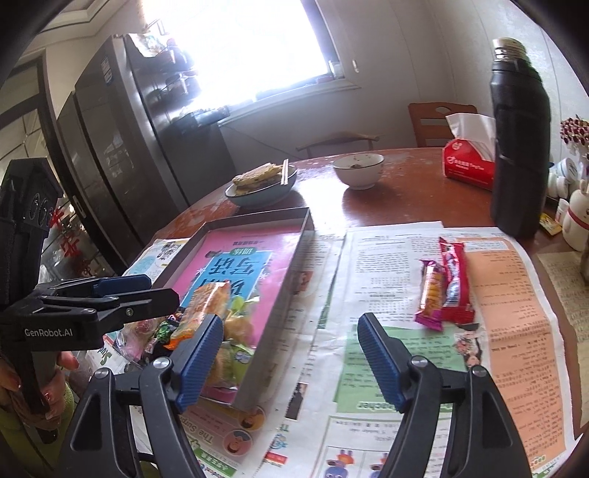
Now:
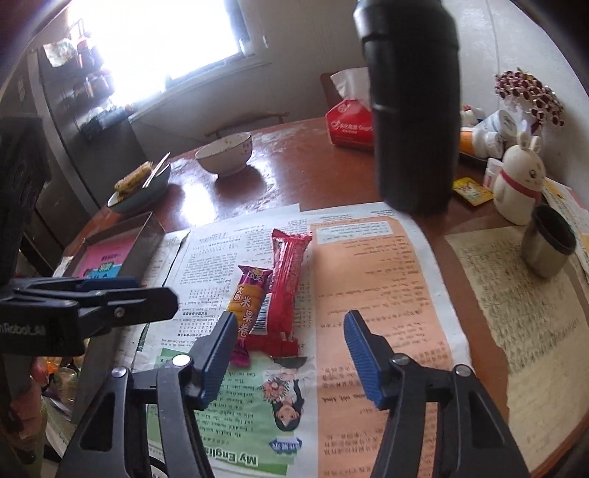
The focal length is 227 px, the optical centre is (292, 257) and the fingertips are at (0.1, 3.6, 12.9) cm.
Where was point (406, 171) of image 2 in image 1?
[516, 206]
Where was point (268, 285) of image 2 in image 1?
[447, 275]
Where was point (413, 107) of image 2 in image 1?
[524, 162]
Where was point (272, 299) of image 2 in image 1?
[460, 282]
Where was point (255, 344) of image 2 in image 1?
[447, 314]
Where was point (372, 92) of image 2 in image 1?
[499, 146]
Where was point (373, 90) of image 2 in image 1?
[500, 145]
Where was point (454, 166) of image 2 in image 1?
[542, 206]
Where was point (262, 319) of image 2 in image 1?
[454, 295]
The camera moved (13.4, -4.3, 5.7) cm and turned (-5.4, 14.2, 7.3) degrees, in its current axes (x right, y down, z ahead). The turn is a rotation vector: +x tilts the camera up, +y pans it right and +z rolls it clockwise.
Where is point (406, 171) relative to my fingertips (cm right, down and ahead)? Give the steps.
Same point in image 1: (516, 206)
Lens distortion: too large to triangulate
Depth ≈ 19.7 cm
Right of the camera ≈ 11.6 cm
Down from the camera ≈ -8.7 cm
From the fingertips = (right, down, depth) - fingertips = (11.6, -8.7, 19.7) - (0.1, 3.6, 12.9) = (11.5, -12.3, 6.8) cm
Between the fingers? no
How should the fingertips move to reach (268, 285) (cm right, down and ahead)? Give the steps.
Same point in image 1: (447, 275)
Lens distortion: too large to triangulate
Depth ≈ 18.2 cm
Right of the camera = (x - centre x) × depth / focal length = (268 - 292) × 18.2 / 227 = -1.9 cm
Down from the camera = (y - centre y) × depth / focal length = (285 - 257) × 18.2 / 227 = 2.2 cm
From the fingertips = (right, down, depth) - fingertips = (-1.9, 2.2, 18.2) - (0.1, 3.6, 12.9) = (-2.0, -1.4, 5.3) cm
Between the fingers? no
